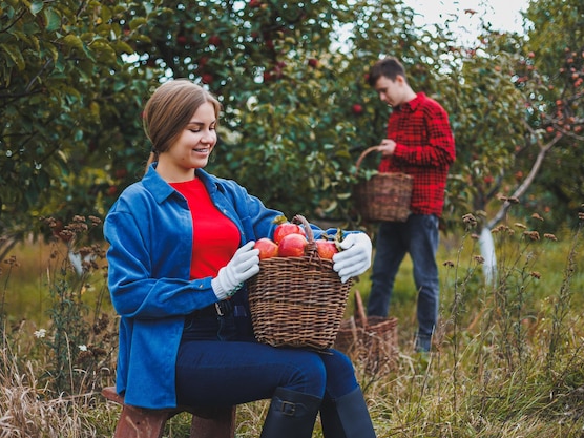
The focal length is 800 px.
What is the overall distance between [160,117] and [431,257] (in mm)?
2610

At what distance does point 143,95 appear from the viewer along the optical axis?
466cm

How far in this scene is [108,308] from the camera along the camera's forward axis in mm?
5374

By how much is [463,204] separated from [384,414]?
2476 mm

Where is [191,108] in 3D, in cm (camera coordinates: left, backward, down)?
(31, -246, -34)

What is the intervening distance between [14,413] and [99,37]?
5.49ft

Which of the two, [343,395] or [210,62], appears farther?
[210,62]

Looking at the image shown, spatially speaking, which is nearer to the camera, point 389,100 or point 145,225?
point 145,225

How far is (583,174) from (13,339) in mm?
6377

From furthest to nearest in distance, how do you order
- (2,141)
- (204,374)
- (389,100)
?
(389,100) → (2,141) → (204,374)

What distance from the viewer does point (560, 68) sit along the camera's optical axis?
21.8ft

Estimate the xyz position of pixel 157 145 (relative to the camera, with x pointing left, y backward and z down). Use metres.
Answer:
(0.43, -2.53, -0.23)

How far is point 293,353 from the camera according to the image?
228 centimetres

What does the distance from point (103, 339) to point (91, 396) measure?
0.27 m

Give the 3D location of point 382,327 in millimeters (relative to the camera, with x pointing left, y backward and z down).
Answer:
(-498, -4378, 593)

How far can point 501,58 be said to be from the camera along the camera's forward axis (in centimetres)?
590

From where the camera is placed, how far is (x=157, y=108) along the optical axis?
8.16ft

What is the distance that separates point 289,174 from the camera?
4.78m

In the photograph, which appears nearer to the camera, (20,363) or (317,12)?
(20,363)

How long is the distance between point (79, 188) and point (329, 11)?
2.09 meters

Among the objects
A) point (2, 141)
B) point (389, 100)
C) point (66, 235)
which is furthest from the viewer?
point (389, 100)

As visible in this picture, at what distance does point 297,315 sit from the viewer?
2227mm

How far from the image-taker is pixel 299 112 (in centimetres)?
498
